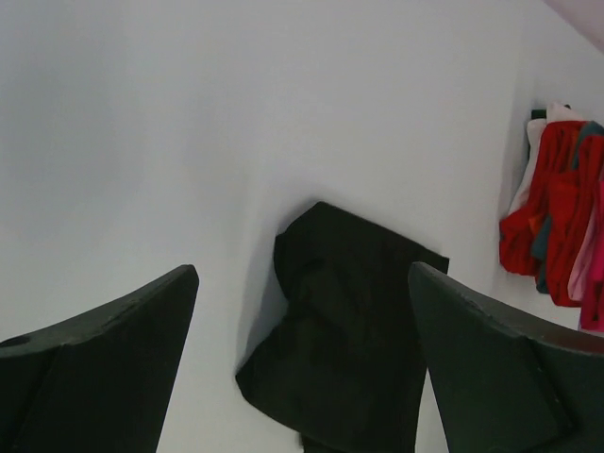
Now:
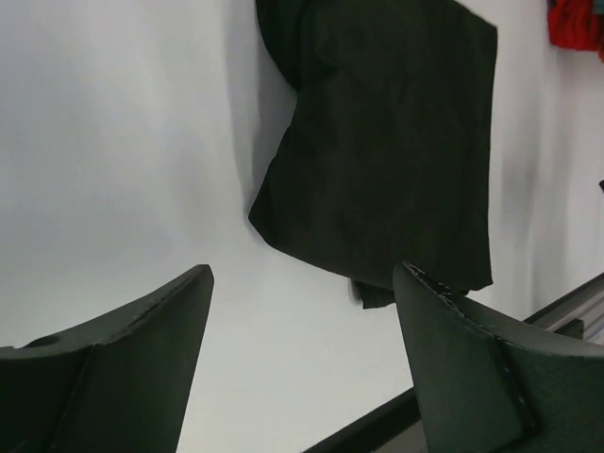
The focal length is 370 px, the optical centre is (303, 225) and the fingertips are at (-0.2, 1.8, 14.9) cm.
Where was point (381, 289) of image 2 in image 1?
[319, 444]
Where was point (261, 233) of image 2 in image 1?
[241, 389]
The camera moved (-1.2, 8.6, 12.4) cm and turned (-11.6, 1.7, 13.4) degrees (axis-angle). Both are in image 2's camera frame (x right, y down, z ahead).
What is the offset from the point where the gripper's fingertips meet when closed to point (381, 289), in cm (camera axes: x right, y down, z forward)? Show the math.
Match in image 1: (319, 444)
Lens distortion: too large to triangulate
Estimated depth ≈ 27.7 cm
Right of the camera = (x − centre x) × depth ÷ focal length = (381 − 303) × 27.7 ÷ 370 = 5.8 cm
Down from the camera = (y − centre y) × depth ÷ focal length = (289 − 225) × 27.7 ÷ 370 = 4.8 cm
From the fingertips = (right, down, depth) − fingertips = (5.8, 4.8, 27.7) − (-0.2, 1.8, 14.9) = (6.0, 3.0, 12.8) cm
Would the fingertips close on that exact spot? no
